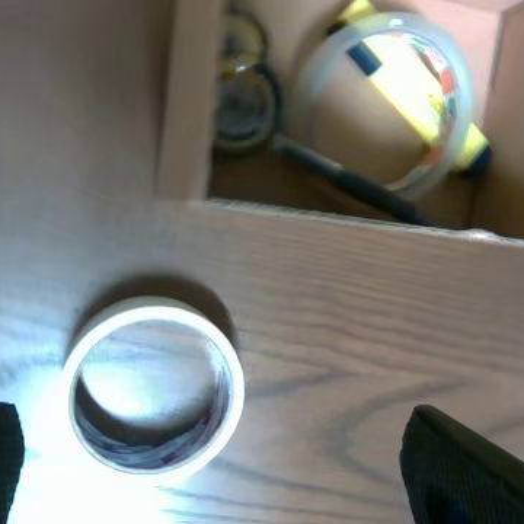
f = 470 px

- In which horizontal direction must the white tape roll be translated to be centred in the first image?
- Right
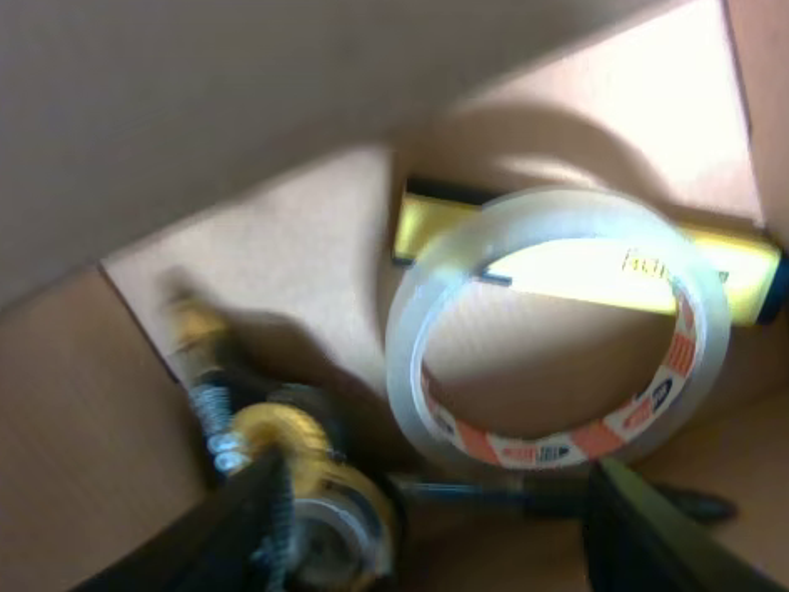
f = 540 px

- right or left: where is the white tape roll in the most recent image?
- Right
